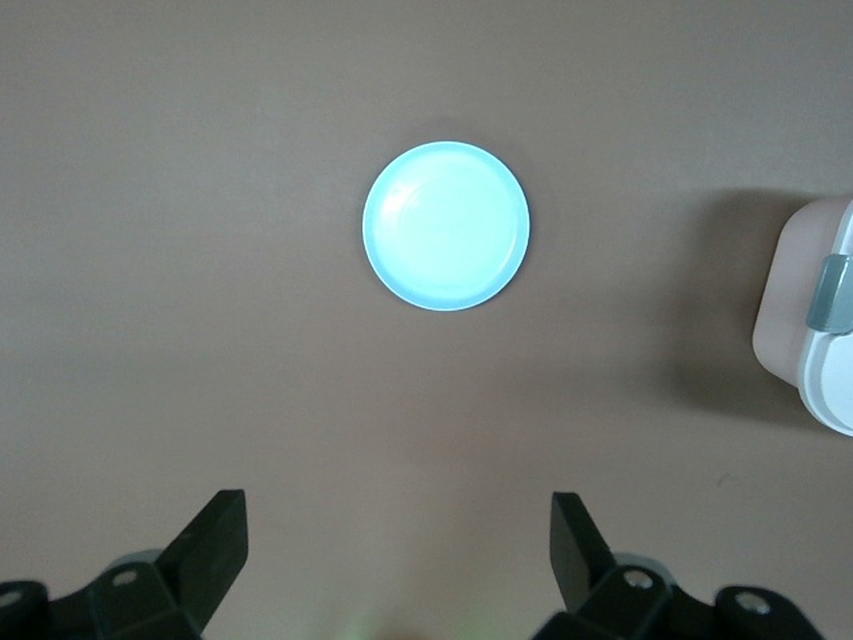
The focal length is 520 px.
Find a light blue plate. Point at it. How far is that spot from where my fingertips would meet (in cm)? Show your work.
Where the fingertips would meet: at (398, 521), depth ≈ 16.4 cm
Light blue plate: at (445, 210), depth ≈ 58.6 cm
Ahead = object depth - fingertip depth = 58.6 - 16.4 = 42.2 cm
Right of the fingertips ≈ 2.7 cm
Down from the fingertips ≈ -19.3 cm
Distance = √(ahead² + right² + down²) = √(42.2² + 2.7² + (-19.3)²) = 46.5 cm
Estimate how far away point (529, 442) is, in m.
0.631
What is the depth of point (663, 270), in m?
0.585
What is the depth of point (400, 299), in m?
0.612
